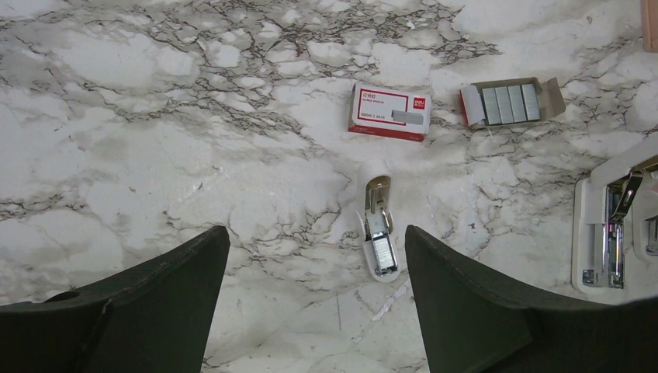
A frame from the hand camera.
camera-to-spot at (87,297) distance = 7.2 cm
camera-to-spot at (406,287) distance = 29.0 cm
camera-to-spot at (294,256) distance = 28.4 cm
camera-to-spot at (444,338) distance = 10.0 cm
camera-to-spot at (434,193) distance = 30.1 cm
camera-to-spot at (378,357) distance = 28.3 cm
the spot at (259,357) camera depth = 27.4 cm
